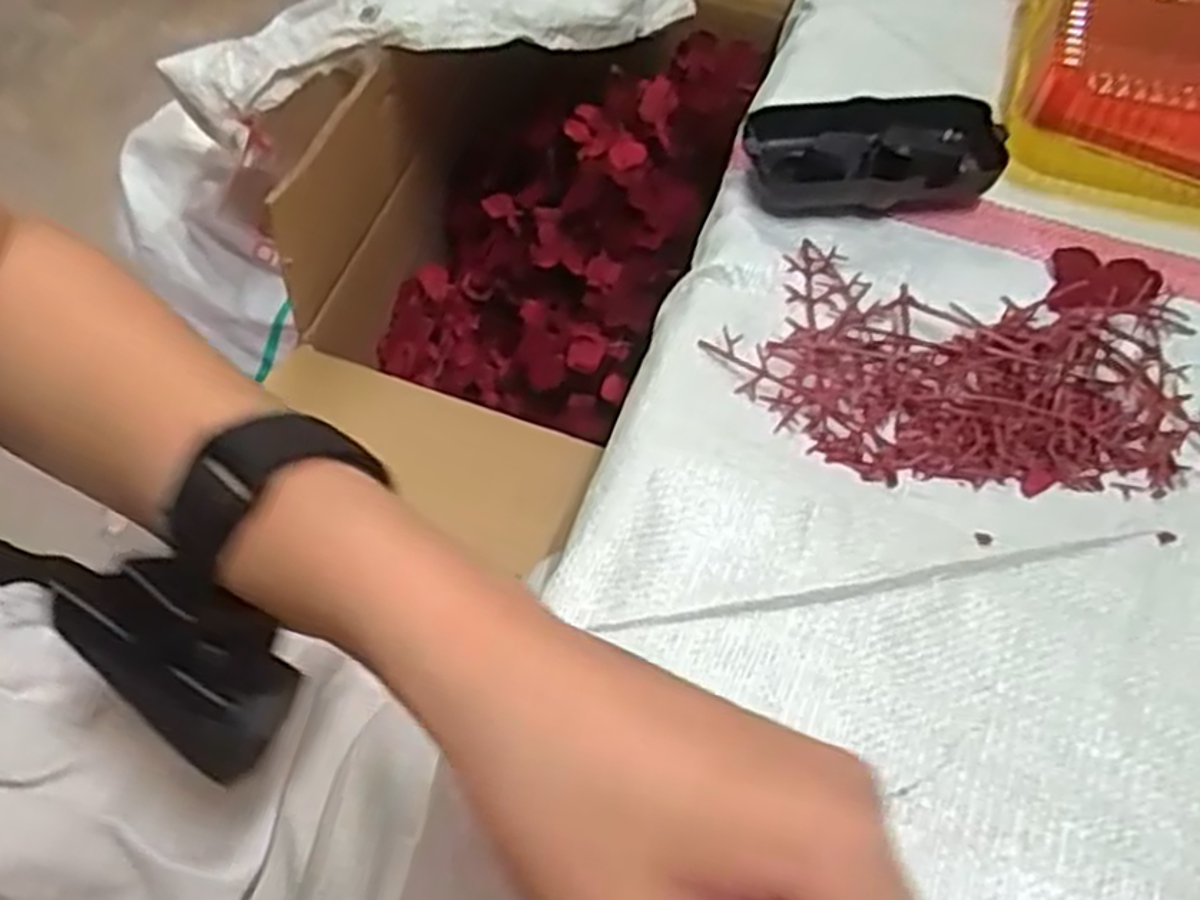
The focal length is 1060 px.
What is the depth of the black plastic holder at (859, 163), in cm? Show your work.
Opposite edges: (747, 160), (1007, 148)
Real span ≈ 11.8 cm
Span in pixels = √((1007 − 747)² + (160 − 148)²) = 260 px
Depth = focal length × real span ÷ span in pixels = 1060 × 11.8 ÷ 260 = 48.1 cm
